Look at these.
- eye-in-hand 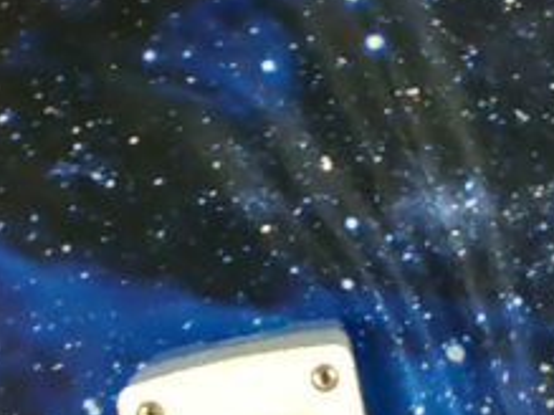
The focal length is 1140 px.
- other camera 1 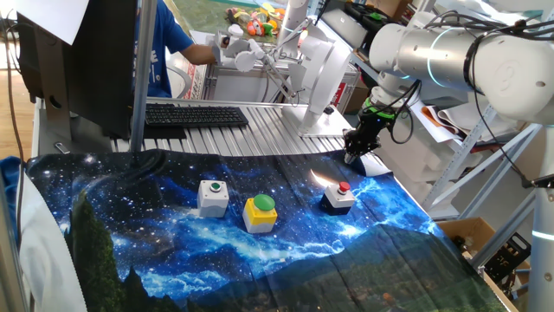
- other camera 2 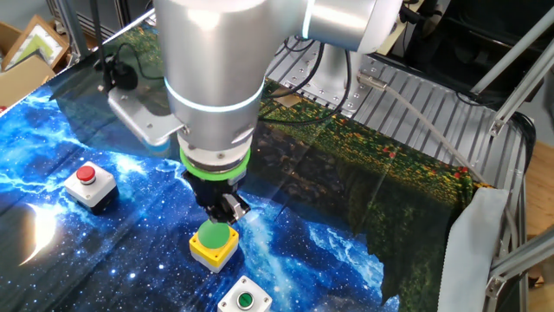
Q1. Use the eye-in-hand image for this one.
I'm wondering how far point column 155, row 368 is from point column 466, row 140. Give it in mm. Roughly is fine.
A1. 134

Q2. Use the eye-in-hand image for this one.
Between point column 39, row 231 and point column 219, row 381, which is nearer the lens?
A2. point column 219, row 381

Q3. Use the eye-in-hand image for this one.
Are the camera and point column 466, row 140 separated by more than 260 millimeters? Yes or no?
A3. Yes.

